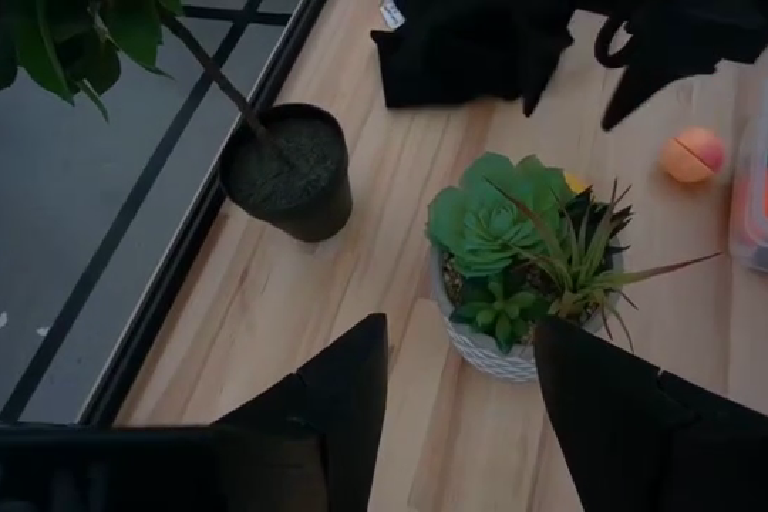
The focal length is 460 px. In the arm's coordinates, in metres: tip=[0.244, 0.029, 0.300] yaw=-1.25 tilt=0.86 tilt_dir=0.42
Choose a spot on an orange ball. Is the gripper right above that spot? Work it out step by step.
Orange ball: at (691, 158)
Where the gripper would land: (480, 462)
Error right in the image: about 0.212 m
Error up in the image: about 0.252 m
Image right, in the arm's axes = (cos(yaw), sin(yaw)) = (cos(-1.25), sin(-1.25)) = (0.315, -0.949)
Image up, in the arm's axes = (-sin(yaw), cos(yaw)) = (0.949, 0.315)
Move = error right * image right + error up * image up = 0.212 * (0.315, -0.949) + 0.252 * (0.949, 0.315) = (0.306, -0.122) m
Target = tip + move = (0.244, 0.029) + (0.306, -0.122) = (0.550, -0.093) m
Length of the move = sqrt(0.306^2 + (-0.122)^2) = 0.329 m
Lined up (within 0.02 m)? 0.329 >= 0.02, so no
